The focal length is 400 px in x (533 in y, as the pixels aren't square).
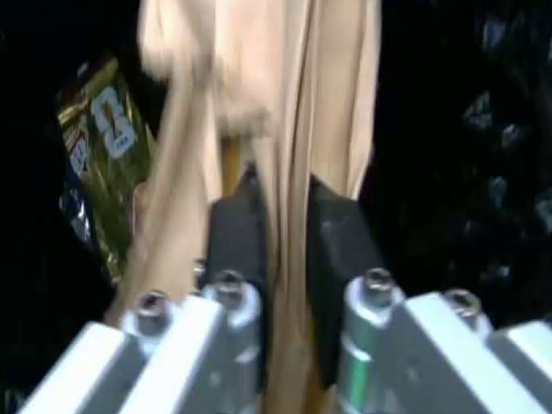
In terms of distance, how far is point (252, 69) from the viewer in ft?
0.432

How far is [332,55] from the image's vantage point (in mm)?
133

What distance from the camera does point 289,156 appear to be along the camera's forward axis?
0.413 feet

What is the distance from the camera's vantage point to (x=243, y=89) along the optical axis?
131 millimetres

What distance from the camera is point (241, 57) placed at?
0.434ft

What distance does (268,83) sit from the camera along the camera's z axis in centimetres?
13.1

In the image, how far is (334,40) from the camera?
0.436 feet

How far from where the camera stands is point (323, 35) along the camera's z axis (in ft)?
0.432

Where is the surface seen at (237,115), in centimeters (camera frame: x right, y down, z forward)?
(-1.3, -2.3, 13.1)

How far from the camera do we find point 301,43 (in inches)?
5.03
